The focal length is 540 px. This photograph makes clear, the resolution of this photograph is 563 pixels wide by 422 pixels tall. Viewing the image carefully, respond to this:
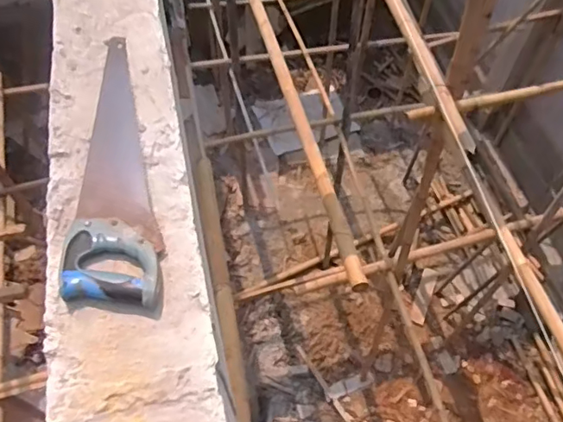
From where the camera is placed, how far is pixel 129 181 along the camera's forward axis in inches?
31.86

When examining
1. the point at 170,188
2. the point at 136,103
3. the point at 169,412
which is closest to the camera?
the point at 169,412

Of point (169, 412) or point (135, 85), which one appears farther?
point (135, 85)

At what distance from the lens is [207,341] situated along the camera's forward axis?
686 millimetres

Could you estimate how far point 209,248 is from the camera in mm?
1860

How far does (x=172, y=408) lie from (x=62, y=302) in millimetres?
203

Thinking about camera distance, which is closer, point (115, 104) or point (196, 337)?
point (196, 337)

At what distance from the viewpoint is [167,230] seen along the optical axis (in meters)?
0.774

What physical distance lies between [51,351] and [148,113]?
1.340ft

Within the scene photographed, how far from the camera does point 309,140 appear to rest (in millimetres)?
2283

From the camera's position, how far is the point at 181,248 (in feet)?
2.470

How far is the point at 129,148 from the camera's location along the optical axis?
0.852 metres

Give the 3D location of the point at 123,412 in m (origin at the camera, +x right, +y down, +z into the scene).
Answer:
(-0.188, 0.240, 0.630)

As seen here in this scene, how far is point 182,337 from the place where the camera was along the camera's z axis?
689mm

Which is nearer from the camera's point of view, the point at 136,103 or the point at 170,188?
the point at 170,188

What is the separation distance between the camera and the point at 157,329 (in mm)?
698

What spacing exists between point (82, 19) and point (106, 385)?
2.225 ft

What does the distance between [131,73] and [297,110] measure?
1524mm

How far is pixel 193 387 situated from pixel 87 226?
0.886 feet

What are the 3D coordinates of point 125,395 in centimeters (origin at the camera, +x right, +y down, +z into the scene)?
(-18.7, 22.2, 63.8)

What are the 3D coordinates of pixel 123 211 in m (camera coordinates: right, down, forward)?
(-0.225, 0.002, 0.771)

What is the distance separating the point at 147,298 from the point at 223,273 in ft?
3.697

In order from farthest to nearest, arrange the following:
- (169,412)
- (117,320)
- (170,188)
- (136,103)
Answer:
1. (136,103)
2. (170,188)
3. (117,320)
4. (169,412)
